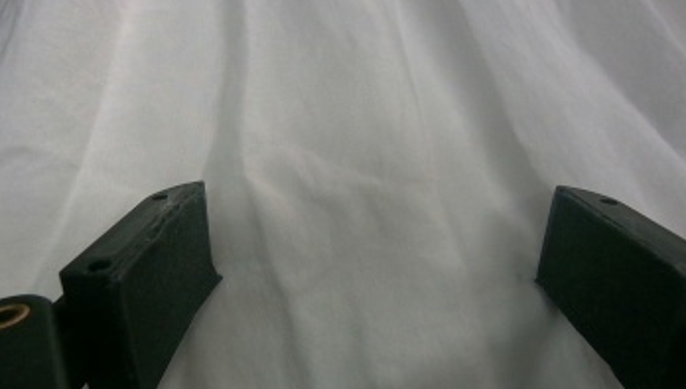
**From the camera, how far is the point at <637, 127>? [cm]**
I'd say 16.3 cm.

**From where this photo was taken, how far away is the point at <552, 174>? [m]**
The camera is 0.142 m from the point at <552, 174>.

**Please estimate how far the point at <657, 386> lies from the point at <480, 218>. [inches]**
It comes to 2.6 in.

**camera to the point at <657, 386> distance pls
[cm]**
Somewhere near 7.3 cm.

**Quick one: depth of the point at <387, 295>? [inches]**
Roughly 4.5 in.

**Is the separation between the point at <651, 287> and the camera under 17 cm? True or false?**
true

